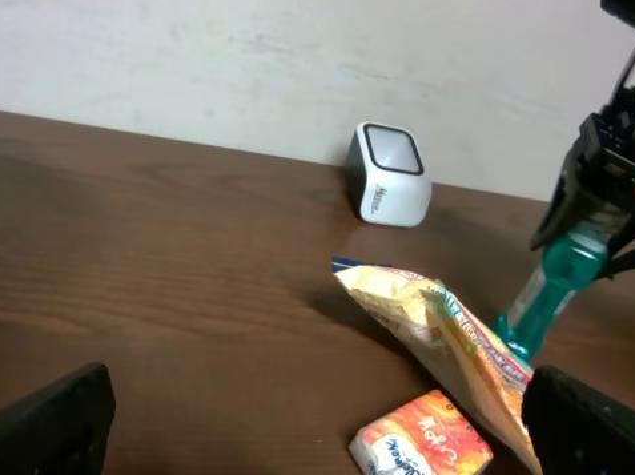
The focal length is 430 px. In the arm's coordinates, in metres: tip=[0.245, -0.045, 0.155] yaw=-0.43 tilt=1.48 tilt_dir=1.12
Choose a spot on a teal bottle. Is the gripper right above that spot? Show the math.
Teal bottle: at (574, 257)
Going straight down, the gripper lands: below the image
Error right in the image ≈ 0.198 m
Error up in the image ≈ 0.185 m
Image right, in the arm's axes = (cos(yaw), sin(yaw)) = (cos(-0.43), sin(-0.43)) = (0.909, -0.417)
Image up, in the arm's axes = (-sin(yaw), cos(yaw)) = (0.417, 0.909)
Move = error right * image right + error up * image up = 0.198 * (0.909, -0.417) + 0.185 * (0.417, 0.909) = (0.257, 0.086) m
Target = tip + move = (0.245, -0.045) + (0.257, 0.086) = (0.502, 0.041) m
Distance to move = sqrt(0.257^2 + 0.086^2) = 0.271 m
Lined up (within 0.02 m)? 0.271 >= 0.02, so no
